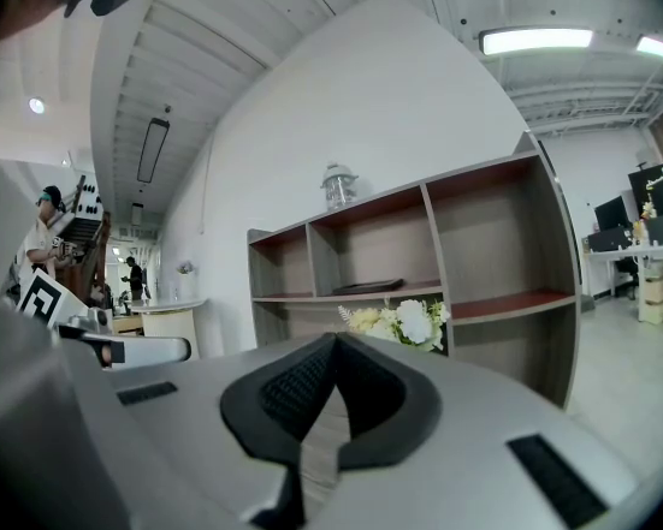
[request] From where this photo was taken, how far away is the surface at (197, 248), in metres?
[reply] Roughly 1.454 m.
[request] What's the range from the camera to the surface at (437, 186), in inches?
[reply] Estimated at 13.4 in.
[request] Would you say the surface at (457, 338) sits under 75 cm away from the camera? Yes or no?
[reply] yes
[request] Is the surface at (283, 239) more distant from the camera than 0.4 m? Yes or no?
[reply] yes
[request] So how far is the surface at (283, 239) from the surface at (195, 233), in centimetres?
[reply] The distance is about 145.2 cm.
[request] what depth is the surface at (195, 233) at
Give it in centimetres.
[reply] I'd say 152.3 cm.
